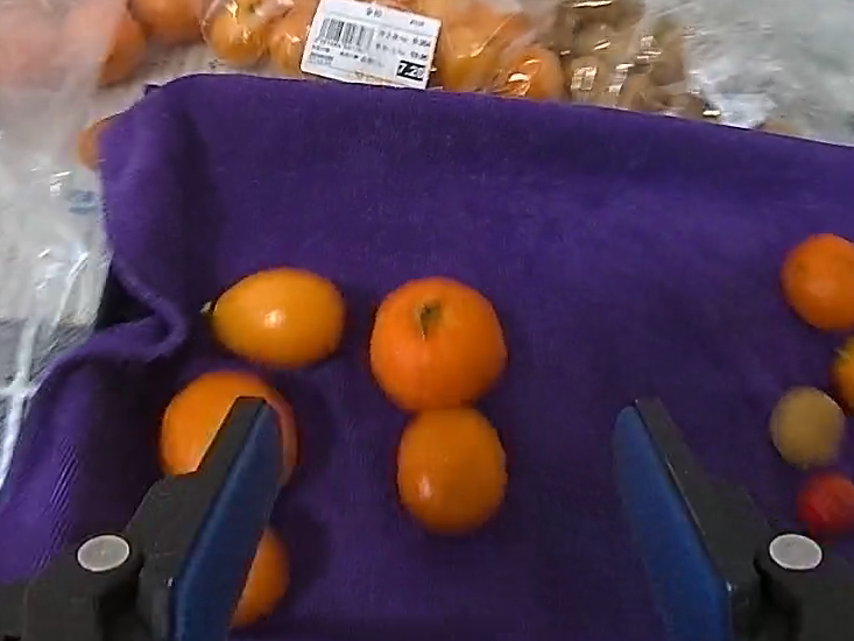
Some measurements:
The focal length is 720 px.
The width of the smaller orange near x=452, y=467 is 0.032 metres.
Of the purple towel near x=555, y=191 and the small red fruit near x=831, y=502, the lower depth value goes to the small red fruit.
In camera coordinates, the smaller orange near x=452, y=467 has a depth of 0.191 metres.
